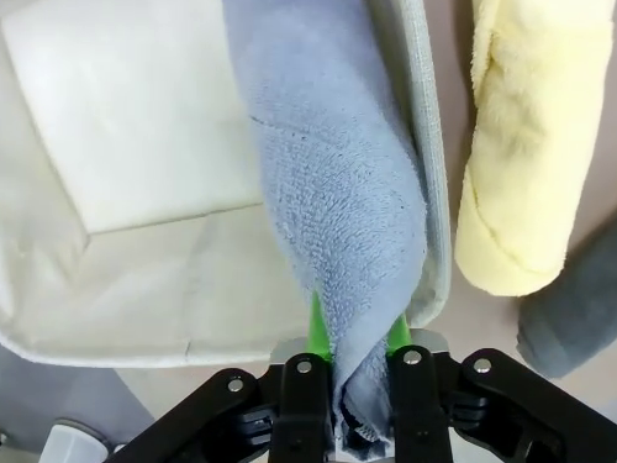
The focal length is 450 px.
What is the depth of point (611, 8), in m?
0.197
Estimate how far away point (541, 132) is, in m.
0.220
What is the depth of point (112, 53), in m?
0.276
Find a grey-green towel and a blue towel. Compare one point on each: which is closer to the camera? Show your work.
Grey-green towel: at (612, 282), depth ≈ 29.8 cm
Blue towel: at (338, 161), depth ≈ 13.6 cm
Comparison: 13.6 < 29.8
Closer to the camera: blue towel
